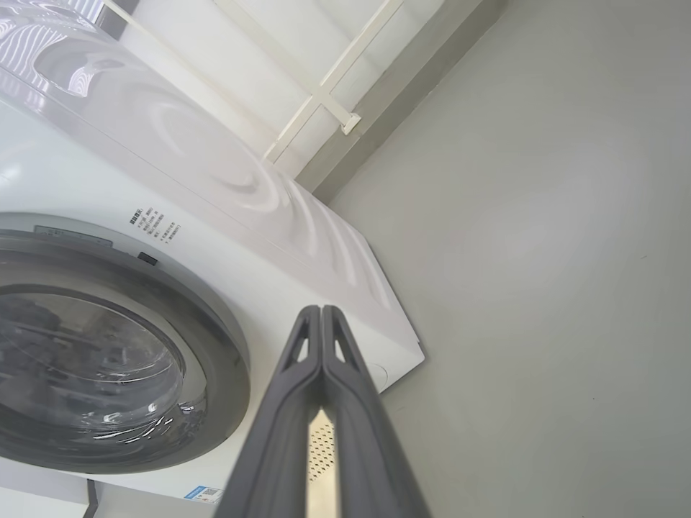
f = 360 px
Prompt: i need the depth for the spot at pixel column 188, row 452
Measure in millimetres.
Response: 563 mm, roughly.

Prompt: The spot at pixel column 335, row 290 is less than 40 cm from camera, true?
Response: No

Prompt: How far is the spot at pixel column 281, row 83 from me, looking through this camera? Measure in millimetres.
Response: About 1269 mm.

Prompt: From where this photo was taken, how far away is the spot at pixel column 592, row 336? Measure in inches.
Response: Its depth is about 18.8 in.

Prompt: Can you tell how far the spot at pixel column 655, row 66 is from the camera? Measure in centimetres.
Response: About 63.7 cm from the camera.

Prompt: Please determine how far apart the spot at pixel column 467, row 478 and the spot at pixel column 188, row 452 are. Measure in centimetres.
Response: Looks like 44.7 cm.

